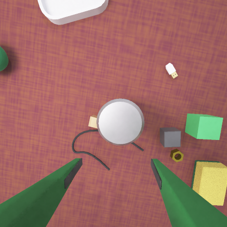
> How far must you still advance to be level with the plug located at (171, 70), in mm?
135 mm
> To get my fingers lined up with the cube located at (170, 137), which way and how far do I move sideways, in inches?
Right by 4.2 in
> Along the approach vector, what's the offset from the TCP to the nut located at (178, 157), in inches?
5.6 in
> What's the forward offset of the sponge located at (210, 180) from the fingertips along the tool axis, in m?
0.114 m
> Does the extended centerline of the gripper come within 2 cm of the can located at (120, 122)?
No
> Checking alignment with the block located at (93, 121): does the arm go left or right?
Left
